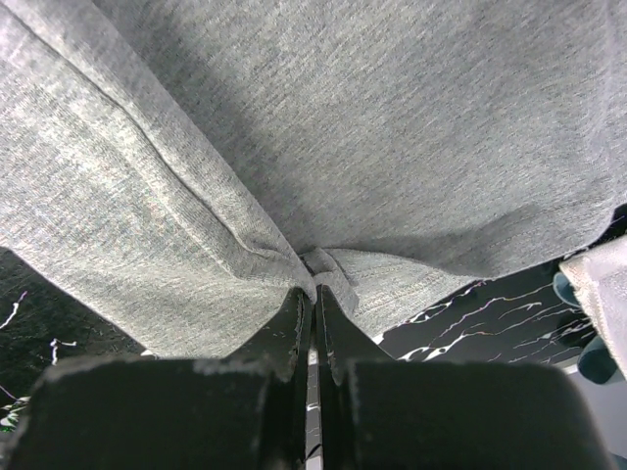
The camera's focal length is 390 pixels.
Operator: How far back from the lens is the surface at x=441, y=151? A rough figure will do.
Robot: 6 inches from the camera.
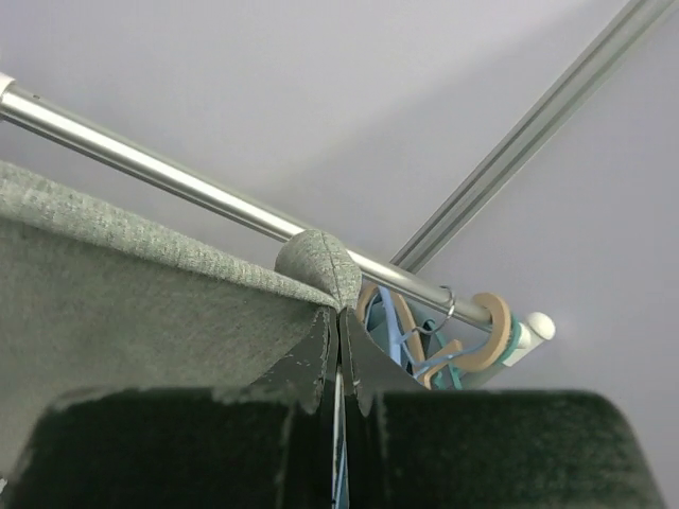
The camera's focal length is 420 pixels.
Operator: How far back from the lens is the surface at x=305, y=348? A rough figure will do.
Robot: 4 inches from the camera.
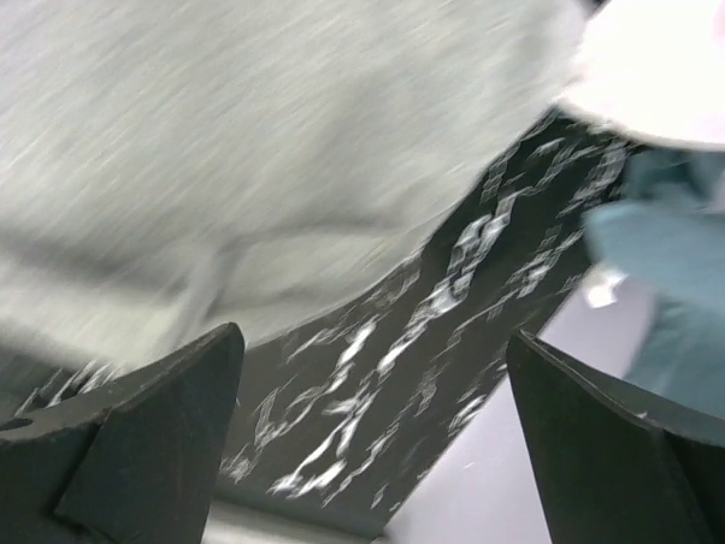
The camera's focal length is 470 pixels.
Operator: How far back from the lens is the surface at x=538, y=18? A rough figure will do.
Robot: 11 inches from the camera.
